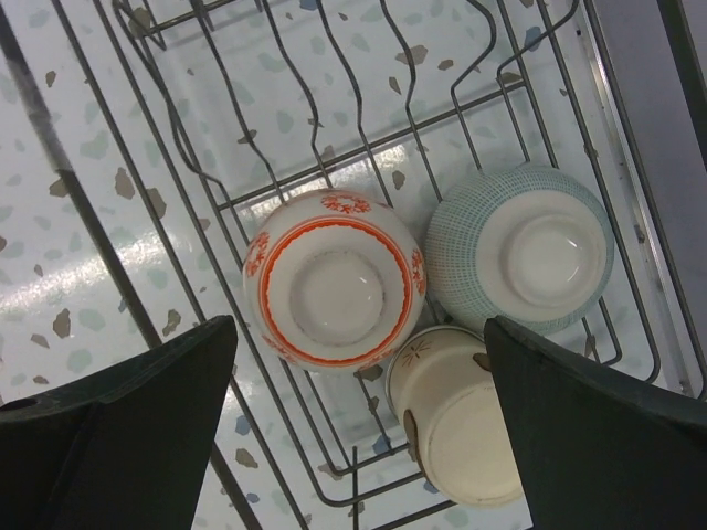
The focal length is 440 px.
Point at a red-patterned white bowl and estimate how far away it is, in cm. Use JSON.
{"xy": [331, 293], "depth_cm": 21.4}
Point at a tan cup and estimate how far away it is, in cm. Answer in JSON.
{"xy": [458, 414], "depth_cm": 19.9}
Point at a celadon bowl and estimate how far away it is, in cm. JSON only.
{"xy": [519, 248], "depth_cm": 21.9}
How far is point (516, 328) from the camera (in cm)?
12.5
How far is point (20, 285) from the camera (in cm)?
28.8
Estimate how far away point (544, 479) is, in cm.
10.1
